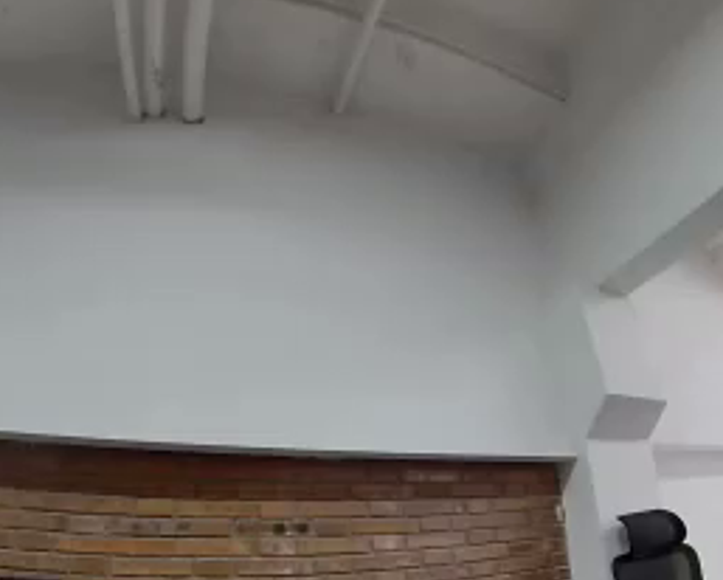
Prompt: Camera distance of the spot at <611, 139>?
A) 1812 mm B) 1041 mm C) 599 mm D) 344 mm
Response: A) 1812 mm

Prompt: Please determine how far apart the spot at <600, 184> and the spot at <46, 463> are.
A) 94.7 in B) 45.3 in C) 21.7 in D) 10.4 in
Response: A) 94.7 in

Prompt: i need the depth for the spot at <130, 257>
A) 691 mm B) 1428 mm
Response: B) 1428 mm

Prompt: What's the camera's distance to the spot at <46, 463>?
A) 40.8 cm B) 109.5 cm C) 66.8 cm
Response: B) 109.5 cm

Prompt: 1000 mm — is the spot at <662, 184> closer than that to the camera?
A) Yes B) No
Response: B) No

